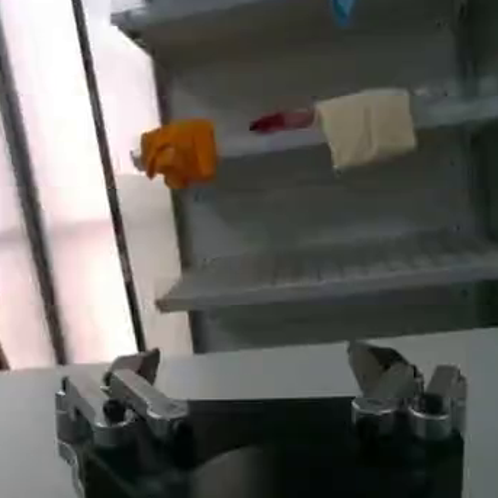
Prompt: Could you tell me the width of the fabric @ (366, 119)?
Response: 19 cm.

